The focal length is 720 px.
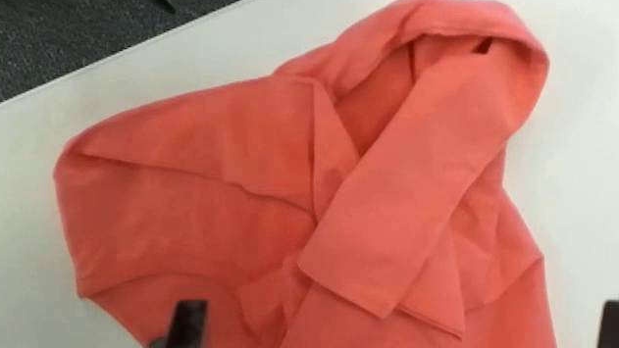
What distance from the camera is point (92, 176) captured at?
1.487 feet

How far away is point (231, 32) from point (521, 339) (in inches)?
11.00

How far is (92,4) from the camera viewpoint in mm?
1196

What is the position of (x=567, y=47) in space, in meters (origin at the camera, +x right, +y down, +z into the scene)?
(0.158, -0.077, 0.463)

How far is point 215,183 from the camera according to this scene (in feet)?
1.547

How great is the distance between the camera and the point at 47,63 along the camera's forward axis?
121.4 cm

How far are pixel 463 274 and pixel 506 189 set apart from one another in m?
0.065

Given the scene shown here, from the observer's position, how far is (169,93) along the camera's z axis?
1.509 feet

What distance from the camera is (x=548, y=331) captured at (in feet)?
1.608

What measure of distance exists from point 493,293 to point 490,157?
95 millimetres

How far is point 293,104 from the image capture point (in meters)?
0.446

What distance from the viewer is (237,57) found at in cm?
45.6

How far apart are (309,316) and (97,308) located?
154 mm

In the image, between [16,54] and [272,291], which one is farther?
[16,54]

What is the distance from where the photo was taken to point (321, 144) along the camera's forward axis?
439 mm

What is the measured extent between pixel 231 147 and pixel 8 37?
903mm

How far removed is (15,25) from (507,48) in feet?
3.247

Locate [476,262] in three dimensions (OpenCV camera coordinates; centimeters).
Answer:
(10.5, 5.7, 46.3)

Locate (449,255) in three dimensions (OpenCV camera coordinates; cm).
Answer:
(8.6, 5.1, 44.7)

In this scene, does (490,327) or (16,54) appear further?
(16,54)
